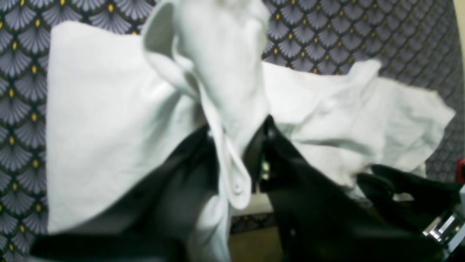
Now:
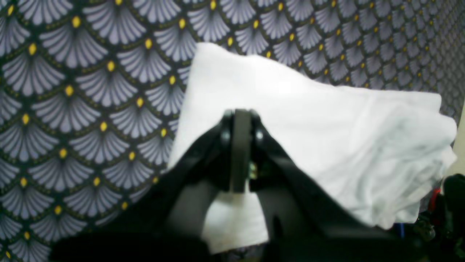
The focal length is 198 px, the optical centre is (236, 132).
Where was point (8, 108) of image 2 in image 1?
out of view
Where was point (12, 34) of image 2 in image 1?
out of view
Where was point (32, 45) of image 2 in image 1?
out of view
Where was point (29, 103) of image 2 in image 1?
out of view
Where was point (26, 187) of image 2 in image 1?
out of view
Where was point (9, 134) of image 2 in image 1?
out of view
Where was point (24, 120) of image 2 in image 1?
out of view
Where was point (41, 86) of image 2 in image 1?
out of view
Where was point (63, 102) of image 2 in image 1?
out of view
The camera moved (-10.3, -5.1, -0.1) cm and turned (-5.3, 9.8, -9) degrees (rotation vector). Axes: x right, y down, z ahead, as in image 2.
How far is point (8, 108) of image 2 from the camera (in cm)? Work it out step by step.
In image 1: out of view, so can't triangulate
Estimated depth: about 10.7 cm
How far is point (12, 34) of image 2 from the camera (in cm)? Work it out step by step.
In image 1: out of view, so can't triangulate
Estimated depth: about 10.1 cm
